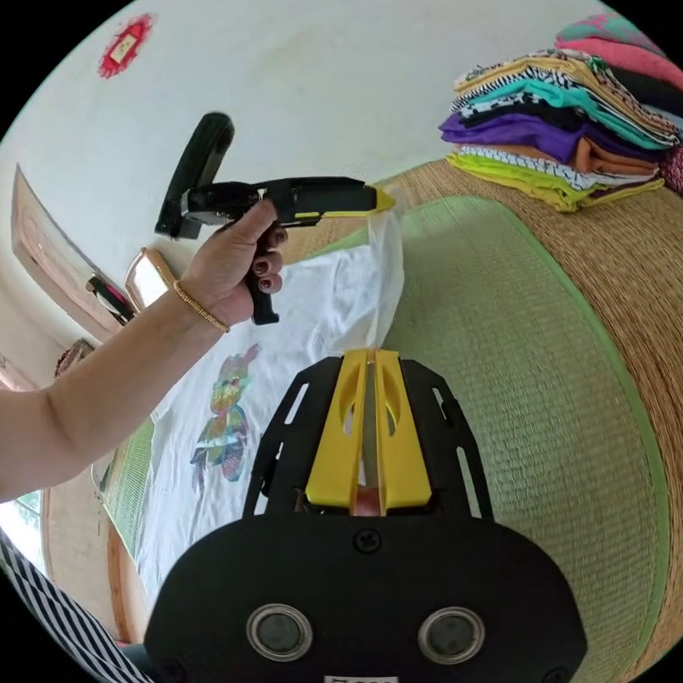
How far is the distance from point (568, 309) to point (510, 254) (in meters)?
0.10

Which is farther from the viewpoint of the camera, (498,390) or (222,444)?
(222,444)

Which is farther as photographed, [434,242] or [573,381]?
[434,242]

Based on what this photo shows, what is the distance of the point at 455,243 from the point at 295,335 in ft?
0.83

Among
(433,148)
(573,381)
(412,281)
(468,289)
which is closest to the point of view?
(573,381)

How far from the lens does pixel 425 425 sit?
0.07m

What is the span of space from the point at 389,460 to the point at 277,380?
26.1 centimetres

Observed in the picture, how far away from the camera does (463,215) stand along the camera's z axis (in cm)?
30.0

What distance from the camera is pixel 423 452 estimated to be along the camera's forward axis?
6.6cm

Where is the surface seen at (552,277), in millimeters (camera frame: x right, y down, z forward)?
(206, -68, 173)

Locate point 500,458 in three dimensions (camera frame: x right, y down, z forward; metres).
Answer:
(0.107, 0.079, 0.126)

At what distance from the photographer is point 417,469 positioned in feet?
0.20

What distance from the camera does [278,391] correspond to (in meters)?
0.29

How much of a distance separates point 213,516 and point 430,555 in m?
0.31

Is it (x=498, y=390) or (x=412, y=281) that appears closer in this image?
(x=498, y=390)

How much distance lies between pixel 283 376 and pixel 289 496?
0.840ft

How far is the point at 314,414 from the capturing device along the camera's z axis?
0.08 meters

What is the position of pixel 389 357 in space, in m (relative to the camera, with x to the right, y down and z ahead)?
(0.023, 0.008, 0.111)

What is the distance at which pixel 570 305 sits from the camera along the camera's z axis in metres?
0.15

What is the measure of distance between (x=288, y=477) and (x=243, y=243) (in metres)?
0.16

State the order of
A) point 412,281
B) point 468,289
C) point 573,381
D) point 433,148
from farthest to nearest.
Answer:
point 433,148
point 412,281
point 468,289
point 573,381

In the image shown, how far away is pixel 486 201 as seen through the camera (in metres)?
0.29

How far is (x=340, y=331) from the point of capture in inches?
11.26
